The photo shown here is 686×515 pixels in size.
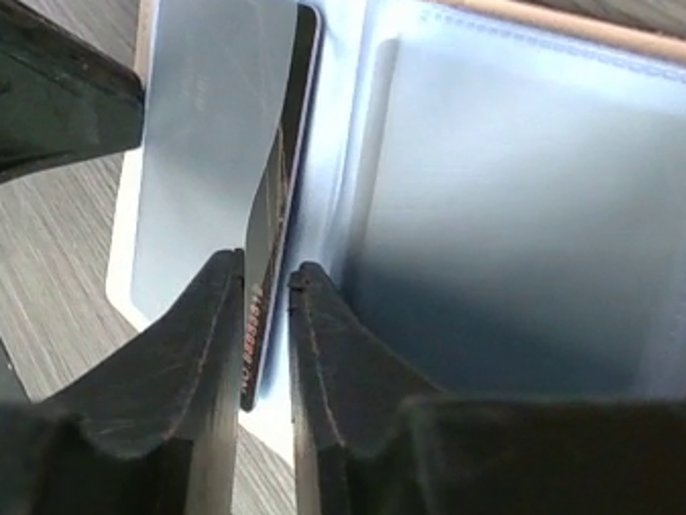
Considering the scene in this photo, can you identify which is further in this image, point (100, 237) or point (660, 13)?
point (100, 237)

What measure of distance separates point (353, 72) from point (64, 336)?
16.9 centimetres

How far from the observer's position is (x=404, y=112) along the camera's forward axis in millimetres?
128

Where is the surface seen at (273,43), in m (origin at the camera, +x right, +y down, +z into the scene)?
(-0.013, -0.041, 0.148)

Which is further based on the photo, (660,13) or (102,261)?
(102,261)

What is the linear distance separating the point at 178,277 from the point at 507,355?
3.62 inches

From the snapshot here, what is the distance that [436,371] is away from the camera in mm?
131

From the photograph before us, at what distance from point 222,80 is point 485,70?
0.064m

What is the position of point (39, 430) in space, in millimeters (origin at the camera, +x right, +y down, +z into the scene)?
(-14, 8, 37)

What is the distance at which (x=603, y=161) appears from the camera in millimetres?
107

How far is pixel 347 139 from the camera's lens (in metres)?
0.138

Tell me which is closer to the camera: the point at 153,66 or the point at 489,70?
the point at 489,70

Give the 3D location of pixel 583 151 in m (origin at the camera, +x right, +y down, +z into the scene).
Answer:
(0.032, -0.014, 0.109)

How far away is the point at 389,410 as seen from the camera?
0.263 feet

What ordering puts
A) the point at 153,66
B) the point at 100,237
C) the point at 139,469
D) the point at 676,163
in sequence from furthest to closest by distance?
the point at 100,237 > the point at 153,66 > the point at 676,163 > the point at 139,469

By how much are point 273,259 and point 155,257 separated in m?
0.050

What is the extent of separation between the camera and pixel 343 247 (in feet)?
0.467

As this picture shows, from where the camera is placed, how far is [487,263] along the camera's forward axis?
0.121 m

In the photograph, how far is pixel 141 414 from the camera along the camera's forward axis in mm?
76

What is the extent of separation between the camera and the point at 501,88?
0.116 metres

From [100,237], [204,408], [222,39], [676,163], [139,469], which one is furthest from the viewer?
[100,237]
